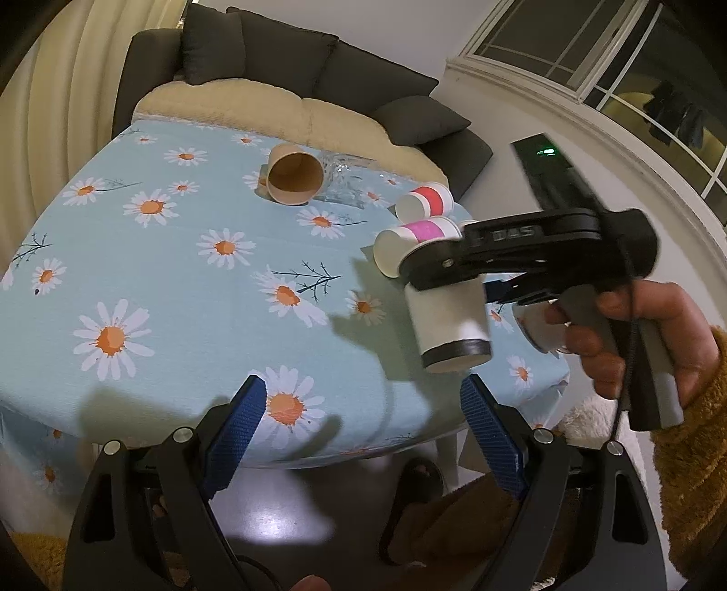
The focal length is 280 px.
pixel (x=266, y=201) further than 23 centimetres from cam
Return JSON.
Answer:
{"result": true}
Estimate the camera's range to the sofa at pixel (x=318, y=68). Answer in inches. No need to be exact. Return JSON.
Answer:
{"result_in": 36}
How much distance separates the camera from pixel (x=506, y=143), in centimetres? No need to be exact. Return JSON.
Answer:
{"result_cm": 85}
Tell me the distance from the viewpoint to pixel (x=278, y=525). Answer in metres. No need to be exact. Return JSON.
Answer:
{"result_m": 0.40}
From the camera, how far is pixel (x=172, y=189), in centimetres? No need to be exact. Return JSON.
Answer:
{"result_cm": 24}
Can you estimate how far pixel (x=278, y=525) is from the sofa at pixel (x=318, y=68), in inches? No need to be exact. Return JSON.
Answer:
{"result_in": 61}
